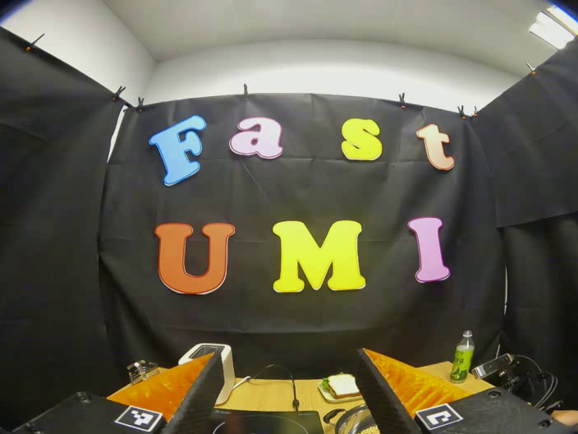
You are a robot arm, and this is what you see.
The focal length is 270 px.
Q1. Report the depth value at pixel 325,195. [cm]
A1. About 103.6 cm from the camera.

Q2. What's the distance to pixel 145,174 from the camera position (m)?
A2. Estimated at 0.994 m.

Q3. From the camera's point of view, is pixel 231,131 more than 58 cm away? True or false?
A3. true

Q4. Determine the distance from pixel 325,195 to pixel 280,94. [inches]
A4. The distance is about 26.3 in.

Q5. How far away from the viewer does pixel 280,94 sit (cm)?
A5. It's roughly 121.1 cm from the lens.

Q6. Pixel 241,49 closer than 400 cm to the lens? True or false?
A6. true

